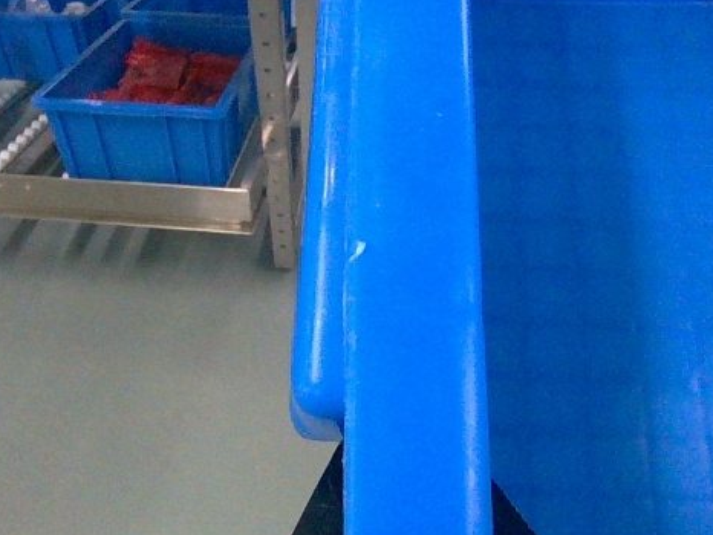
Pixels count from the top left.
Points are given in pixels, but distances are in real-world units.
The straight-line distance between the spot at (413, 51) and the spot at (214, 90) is 140.0 cm.
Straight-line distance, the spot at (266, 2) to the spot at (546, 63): 89.6 cm.
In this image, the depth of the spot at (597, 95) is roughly 27.0 cm.
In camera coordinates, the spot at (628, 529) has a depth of 21.1 cm.
